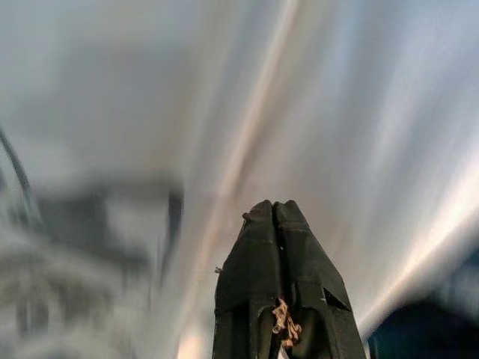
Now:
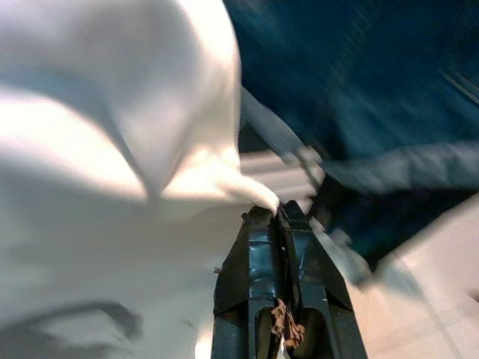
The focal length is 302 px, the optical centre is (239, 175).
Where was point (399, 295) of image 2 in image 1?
out of view
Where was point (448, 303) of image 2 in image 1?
out of view
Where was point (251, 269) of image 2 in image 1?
moved
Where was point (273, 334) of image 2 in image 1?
on the gripper
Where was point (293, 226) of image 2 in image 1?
on the gripper
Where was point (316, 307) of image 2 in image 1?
on the gripper
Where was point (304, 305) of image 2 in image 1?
on the gripper
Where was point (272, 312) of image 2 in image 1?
on the gripper
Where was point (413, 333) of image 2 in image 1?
out of view
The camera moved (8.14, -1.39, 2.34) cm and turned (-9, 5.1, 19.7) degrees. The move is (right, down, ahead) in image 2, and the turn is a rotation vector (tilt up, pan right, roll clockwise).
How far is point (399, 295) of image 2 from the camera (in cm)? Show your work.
Same point in image 1: out of view, so can't triangulate
Depth: about 95.1 cm
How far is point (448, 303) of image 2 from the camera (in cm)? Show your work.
Same point in image 1: out of view, so can't triangulate
Depth: about 98.5 cm
